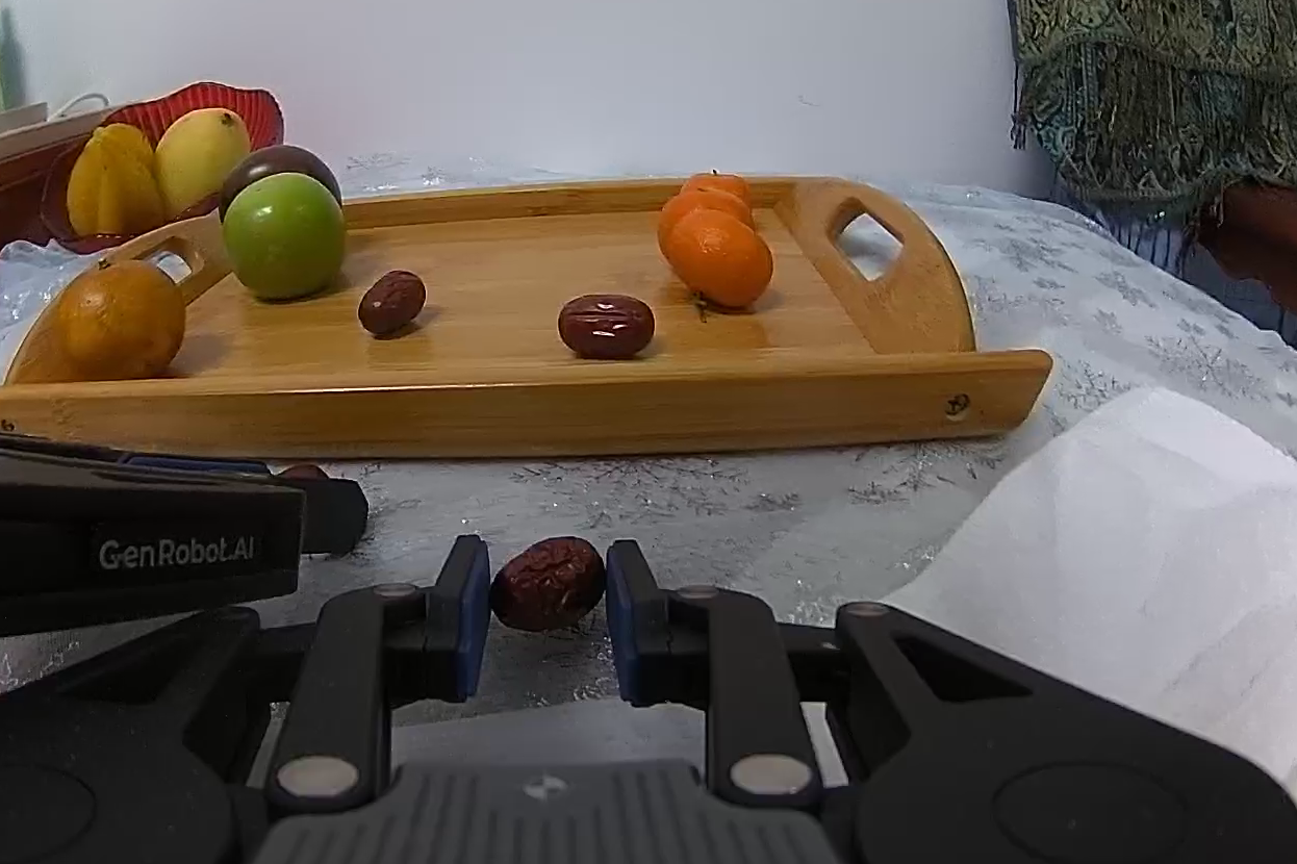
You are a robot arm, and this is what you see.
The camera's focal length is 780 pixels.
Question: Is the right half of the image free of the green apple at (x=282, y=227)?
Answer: Yes

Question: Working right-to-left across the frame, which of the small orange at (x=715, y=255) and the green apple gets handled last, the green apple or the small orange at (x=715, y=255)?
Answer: The green apple

